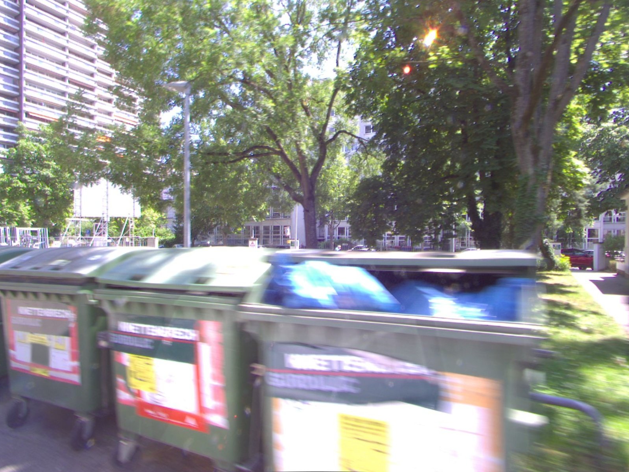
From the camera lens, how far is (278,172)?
16.1 meters

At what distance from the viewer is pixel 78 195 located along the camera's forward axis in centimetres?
2846

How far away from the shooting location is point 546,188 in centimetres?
957

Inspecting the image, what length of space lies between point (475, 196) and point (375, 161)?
663cm

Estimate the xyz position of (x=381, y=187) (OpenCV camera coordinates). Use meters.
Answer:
(3.16, -2.16, 18.07)

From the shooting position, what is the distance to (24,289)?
2.98 meters

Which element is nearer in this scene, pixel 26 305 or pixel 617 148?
pixel 26 305

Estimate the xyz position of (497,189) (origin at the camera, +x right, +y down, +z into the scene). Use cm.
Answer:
(751, -183, 1581)

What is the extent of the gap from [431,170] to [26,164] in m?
33.5

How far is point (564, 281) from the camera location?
1605cm

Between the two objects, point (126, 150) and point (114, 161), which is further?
point (126, 150)

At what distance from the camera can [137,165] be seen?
35.3ft

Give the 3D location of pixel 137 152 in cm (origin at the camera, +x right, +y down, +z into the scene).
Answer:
(-491, -223, 1076)

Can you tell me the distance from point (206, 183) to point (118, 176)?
13.2 ft

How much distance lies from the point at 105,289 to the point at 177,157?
40.6ft

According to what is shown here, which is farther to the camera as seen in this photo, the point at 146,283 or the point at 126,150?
the point at 126,150

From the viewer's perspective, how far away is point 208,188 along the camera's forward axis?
18910mm

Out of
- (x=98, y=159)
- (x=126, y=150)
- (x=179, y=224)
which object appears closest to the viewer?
(x=98, y=159)

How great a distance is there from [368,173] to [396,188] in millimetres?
4784

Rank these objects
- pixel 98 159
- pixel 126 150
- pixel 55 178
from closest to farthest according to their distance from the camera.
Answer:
pixel 98 159 → pixel 126 150 → pixel 55 178

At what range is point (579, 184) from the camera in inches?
719

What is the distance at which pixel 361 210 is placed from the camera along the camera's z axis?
54.1 ft

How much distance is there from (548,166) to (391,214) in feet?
26.1
